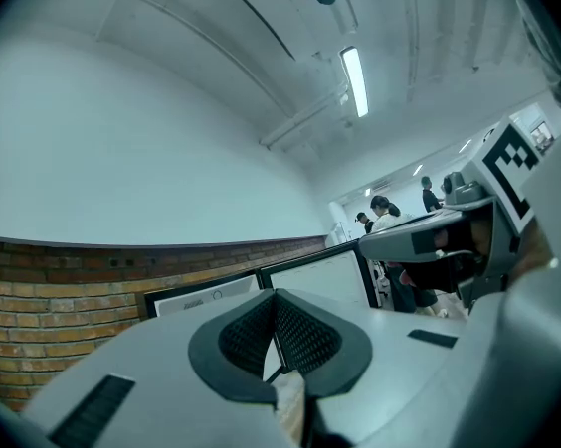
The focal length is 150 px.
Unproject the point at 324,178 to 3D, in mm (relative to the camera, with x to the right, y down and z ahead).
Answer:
(977, -1002, 3156)

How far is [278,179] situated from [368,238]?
1853mm

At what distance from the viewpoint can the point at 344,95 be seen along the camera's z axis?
1.426 meters

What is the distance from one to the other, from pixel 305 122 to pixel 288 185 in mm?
898

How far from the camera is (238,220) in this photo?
1.036 m

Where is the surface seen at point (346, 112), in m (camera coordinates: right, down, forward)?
(1.122, -1.849, 2.047)

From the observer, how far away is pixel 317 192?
10.577 feet

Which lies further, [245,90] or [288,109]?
[288,109]

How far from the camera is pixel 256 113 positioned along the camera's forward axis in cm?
173.2

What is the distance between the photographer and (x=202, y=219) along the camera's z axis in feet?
2.585

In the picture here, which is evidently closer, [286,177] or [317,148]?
[286,177]

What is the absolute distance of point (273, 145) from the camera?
2.014 m

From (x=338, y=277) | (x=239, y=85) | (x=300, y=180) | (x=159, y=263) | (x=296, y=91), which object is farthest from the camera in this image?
(x=300, y=180)

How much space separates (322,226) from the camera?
2973 mm

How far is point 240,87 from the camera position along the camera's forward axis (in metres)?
1.330

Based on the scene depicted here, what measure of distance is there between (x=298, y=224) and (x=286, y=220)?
30.7 centimetres

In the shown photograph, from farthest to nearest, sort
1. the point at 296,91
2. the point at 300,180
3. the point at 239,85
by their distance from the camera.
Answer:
the point at 300,180, the point at 296,91, the point at 239,85

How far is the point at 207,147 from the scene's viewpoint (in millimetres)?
991

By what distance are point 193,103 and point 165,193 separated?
3.235 ft

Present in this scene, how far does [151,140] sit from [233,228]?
2.426 ft

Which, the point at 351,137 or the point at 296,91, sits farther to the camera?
the point at 351,137

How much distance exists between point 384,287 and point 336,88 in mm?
3066

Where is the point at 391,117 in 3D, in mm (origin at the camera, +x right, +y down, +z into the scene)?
(2392, -2242, 2377)
